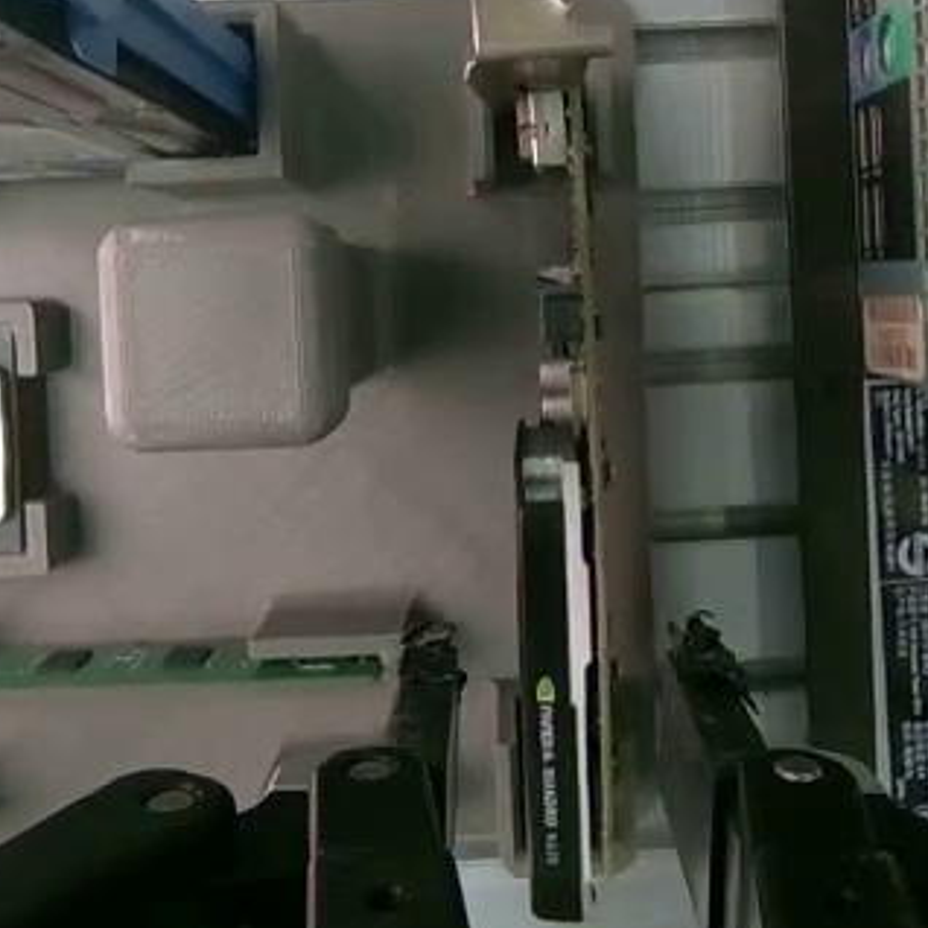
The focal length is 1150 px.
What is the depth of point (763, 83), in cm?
28.3
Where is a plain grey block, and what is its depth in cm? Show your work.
Position in the image: (226, 316)
Endpoints: (102, 341), (352, 326)
Apparent size = sqrt((352 - 102)^2 + (341 - 326)^2) = 250 px
Actual size: about 3.1 cm
Distance from the camera = focal length * actual size / apparent size = 1150 * 3.1 / 250 = 14.3 cm
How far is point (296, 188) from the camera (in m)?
0.266
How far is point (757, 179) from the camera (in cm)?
28.5
